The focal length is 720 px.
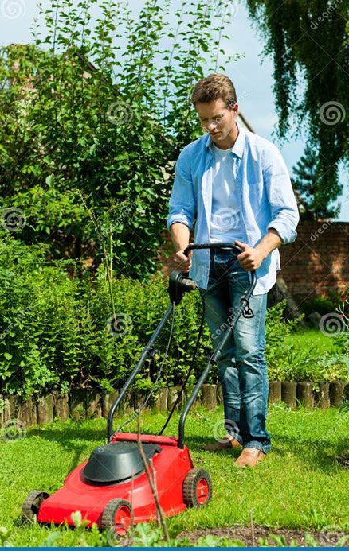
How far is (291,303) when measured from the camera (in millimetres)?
12564

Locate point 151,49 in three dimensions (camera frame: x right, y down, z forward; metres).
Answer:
(-0.23, -2.32, 7.38)

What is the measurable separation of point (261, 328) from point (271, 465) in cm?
74

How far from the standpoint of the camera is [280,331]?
6175mm

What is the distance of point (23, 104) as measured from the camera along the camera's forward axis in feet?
28.9

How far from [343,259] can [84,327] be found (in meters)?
11.8

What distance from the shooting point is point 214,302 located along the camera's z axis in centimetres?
404

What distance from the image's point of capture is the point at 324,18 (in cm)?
1223

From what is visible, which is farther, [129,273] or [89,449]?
[129,273]

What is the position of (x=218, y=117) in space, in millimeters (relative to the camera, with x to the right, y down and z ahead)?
(227, -814, 3688)

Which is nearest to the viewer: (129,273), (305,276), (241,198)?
(241,198)

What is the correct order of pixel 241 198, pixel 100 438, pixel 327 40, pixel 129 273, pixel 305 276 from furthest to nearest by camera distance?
1. pixel 305 276
2. pixel 327 40
3. pixel 129 273
4. pixel 100 438
5. pixel 241 198

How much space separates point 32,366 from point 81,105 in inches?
134

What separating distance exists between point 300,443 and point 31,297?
7.12 ft

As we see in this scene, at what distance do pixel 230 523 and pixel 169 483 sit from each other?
1.00ft

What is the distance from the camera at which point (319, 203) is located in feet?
46.8

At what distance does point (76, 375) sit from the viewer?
5.51 metres

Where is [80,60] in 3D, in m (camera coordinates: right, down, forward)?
(-1.02, -2.31, 7.73)

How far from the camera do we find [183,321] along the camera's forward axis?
5.84 m

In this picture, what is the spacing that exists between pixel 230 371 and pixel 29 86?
6.10 meters

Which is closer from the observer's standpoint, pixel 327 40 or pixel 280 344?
pixel 280 344

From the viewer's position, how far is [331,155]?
13.3 metres

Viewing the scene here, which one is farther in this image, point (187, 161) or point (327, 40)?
point (327, 40)
